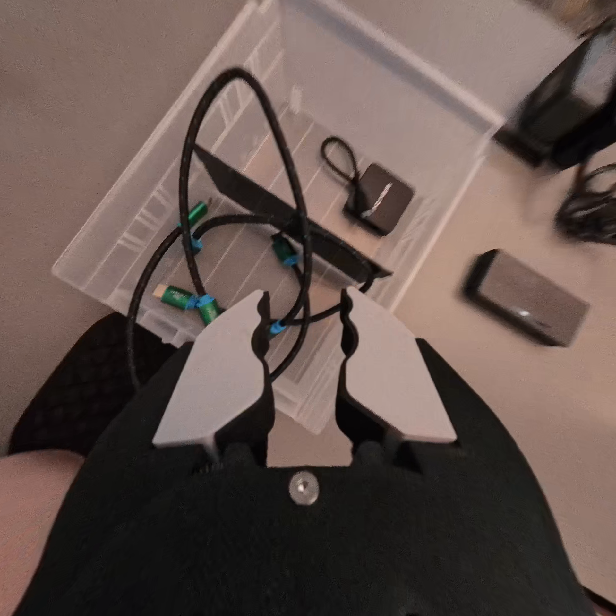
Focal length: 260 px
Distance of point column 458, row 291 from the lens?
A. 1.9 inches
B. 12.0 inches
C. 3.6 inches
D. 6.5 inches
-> B
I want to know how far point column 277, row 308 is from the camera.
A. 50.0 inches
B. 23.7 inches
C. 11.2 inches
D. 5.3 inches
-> C
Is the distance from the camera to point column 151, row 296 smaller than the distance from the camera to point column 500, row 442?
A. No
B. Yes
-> A
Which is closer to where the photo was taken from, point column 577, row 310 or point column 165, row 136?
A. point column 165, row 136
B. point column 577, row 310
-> A
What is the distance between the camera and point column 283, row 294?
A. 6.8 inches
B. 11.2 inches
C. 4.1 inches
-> B
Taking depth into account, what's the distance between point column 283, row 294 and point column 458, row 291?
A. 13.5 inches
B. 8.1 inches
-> B
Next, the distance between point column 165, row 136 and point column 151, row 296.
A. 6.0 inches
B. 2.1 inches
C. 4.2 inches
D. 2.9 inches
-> A
